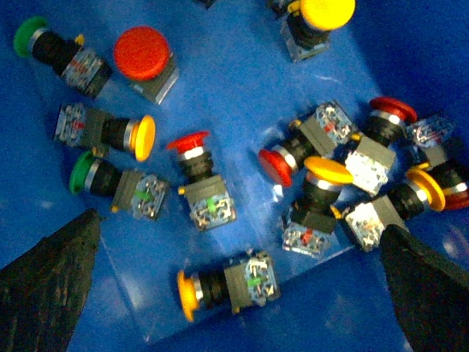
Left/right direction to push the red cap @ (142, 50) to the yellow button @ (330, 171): right.
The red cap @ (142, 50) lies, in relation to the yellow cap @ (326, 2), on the left side of it in the image.
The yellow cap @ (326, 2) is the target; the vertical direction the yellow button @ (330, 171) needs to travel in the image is up.
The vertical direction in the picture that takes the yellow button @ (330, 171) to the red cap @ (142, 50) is up.
